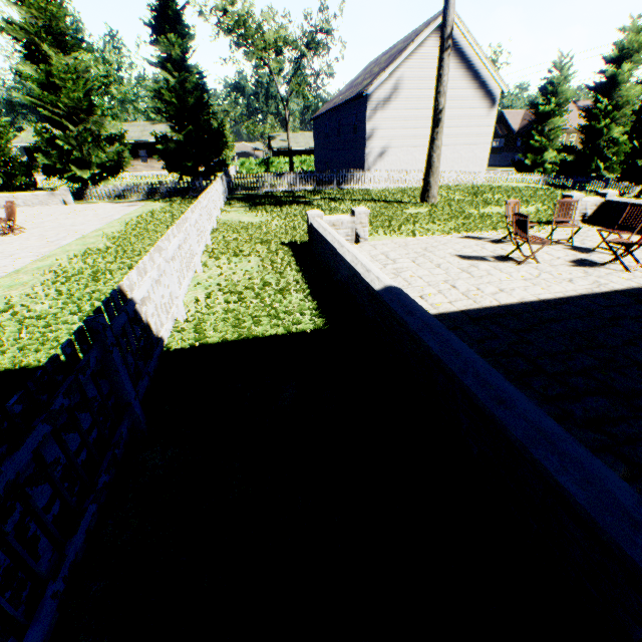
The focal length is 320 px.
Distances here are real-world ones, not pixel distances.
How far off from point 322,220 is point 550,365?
6708 mm

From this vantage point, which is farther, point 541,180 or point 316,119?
point 316,119

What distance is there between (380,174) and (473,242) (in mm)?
15921

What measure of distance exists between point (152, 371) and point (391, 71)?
2559 cm

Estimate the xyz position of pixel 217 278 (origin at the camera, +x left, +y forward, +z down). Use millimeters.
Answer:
(2440, 7543, -1002)

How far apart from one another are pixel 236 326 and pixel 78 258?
717cm

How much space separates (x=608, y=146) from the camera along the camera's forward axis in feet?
83.4

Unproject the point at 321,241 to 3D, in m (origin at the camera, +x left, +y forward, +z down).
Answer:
(-0.01, 7.88, -1.96)

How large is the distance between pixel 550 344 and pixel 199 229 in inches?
330

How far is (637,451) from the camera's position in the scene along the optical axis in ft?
9.56

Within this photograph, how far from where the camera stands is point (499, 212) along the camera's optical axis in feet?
43.9

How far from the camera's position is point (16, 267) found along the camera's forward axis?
8.66 meters

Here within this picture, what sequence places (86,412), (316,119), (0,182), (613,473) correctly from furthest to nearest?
(316,119), (0,182), (86,412), (613,473)

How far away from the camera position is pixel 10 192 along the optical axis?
916 inches

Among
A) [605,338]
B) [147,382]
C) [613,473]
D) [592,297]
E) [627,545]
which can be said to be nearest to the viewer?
[627,545]

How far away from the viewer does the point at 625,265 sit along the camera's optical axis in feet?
22.5

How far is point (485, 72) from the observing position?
894 inches

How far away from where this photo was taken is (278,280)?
23.6ft

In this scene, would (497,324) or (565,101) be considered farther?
(565,101)

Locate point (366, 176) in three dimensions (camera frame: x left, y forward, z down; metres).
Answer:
(-3.27, 22.98, -10.38)

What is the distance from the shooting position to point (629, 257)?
773cm

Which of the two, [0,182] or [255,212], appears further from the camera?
[0,182]

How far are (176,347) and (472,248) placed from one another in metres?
7.90
